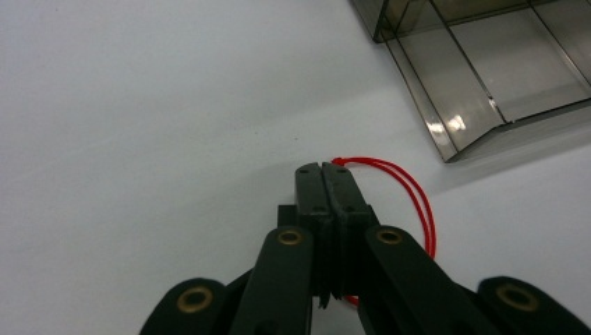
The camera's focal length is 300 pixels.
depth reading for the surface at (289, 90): 13 centimeters.
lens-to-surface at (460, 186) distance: 12 centimeters.
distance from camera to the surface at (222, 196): 11 centimeters.
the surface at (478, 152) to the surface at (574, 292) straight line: 6 centimeters.
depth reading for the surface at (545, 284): 10 centimeters.
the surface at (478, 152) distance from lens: 12 centimeters.
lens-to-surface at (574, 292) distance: 10 centimeters.
